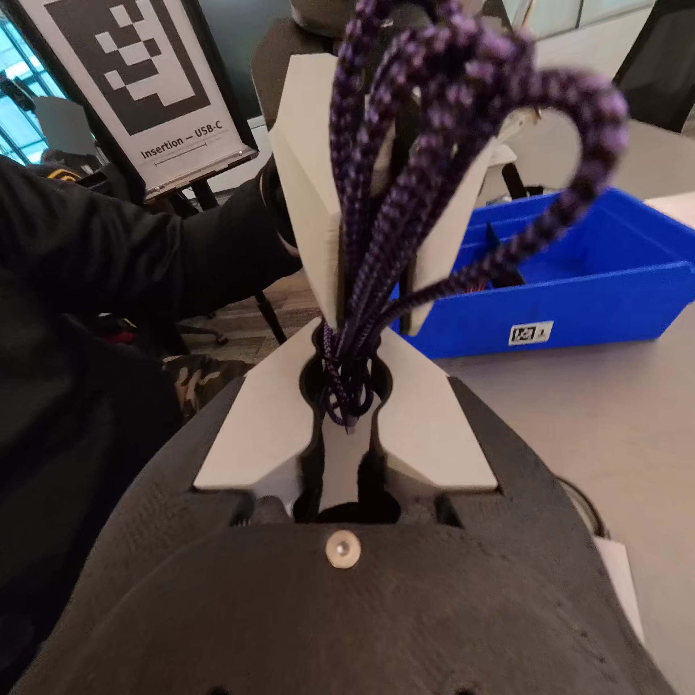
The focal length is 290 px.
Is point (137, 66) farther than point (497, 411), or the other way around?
point (137, 66)

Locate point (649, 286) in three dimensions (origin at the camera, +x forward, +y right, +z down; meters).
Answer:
(0.261, 0.270, -0.055)

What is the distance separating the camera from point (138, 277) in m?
0.341

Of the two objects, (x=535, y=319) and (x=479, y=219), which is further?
(x=479, y=219)

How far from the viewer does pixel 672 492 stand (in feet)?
0.718

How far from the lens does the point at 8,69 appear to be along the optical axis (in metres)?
3.922

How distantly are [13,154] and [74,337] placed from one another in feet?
21.879

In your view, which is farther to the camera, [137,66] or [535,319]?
[137,66]

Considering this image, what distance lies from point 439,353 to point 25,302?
1.323ft

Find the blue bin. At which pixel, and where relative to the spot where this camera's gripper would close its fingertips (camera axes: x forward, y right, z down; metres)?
[564, 300], offset (0.128, 0.208, -0.030)

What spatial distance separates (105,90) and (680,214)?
0.920 m

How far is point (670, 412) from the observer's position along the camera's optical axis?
0.849 ft

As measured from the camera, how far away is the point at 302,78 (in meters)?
0.097

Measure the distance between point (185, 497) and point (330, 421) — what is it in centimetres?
28.5

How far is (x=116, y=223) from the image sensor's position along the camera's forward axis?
1.043 feet

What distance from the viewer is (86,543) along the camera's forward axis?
0.803 ft

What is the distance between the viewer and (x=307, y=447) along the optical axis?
7.1cm

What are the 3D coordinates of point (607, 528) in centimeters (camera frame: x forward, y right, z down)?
(21.3, 19.0, 13.2)
